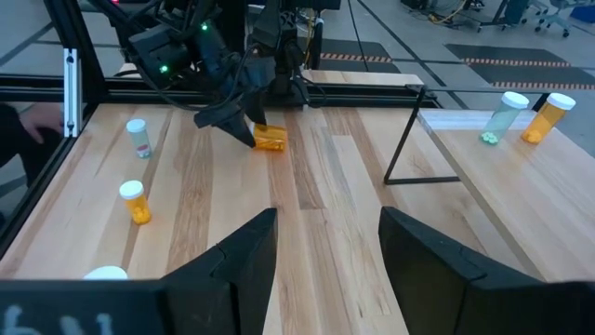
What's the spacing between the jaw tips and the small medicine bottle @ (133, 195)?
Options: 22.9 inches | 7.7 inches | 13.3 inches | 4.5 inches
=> 13.3 inches
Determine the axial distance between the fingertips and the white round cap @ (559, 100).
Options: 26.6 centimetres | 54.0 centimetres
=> 26.6 centimetres
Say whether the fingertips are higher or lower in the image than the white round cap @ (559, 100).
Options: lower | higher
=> lower
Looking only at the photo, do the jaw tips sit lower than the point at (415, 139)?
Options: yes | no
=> yes
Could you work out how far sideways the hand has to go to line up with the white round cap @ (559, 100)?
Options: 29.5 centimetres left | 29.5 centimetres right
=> 29.5 centimetres right
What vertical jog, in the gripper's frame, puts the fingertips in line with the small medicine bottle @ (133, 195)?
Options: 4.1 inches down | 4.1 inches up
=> 4.1 inches down
